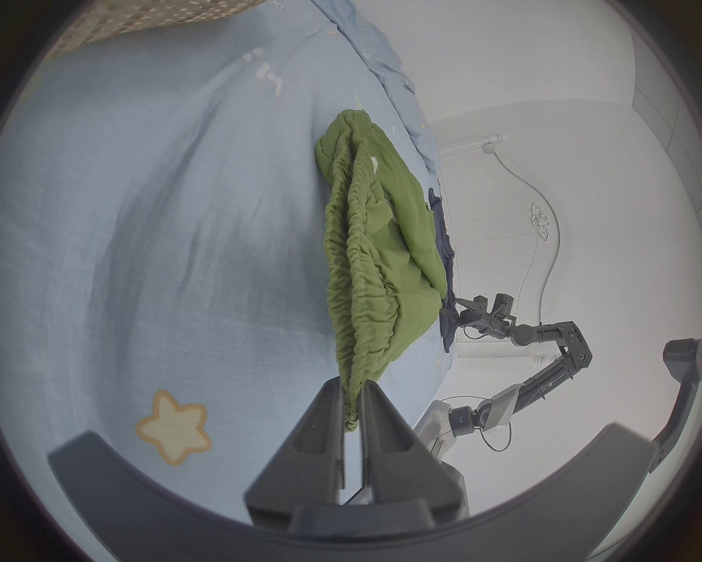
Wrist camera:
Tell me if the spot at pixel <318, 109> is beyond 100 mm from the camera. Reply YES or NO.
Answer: YES
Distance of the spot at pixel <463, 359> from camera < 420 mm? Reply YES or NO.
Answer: NO
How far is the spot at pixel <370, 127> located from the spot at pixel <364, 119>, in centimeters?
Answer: 1.3 cm or so.
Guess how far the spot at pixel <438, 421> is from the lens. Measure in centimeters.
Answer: Around 41.6 cm.
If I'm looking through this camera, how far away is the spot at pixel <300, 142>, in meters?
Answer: About 0.136 m.
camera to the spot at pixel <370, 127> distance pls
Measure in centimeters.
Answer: It's roughly 16.3 cm from the lens.
